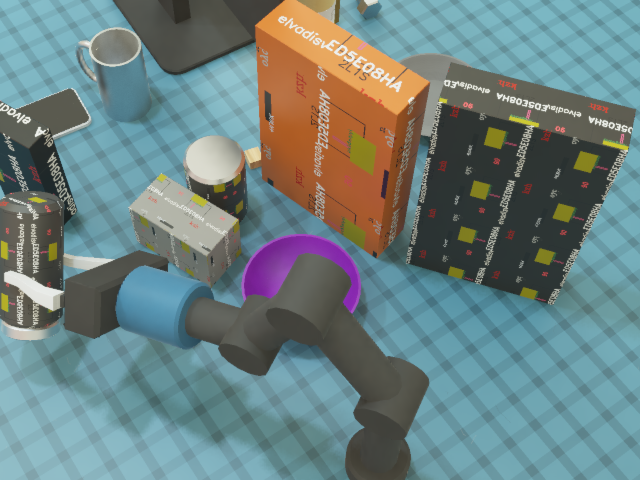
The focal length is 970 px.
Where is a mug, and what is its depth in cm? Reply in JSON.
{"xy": [118, 80], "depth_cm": 125.5}
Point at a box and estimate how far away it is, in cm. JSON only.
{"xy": [337, 124], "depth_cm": 106.8}
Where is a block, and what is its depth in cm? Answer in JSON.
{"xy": [253, 157], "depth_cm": 128.4}
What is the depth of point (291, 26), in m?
1.041
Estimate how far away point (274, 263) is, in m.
1.197
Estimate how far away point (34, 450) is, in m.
1.084
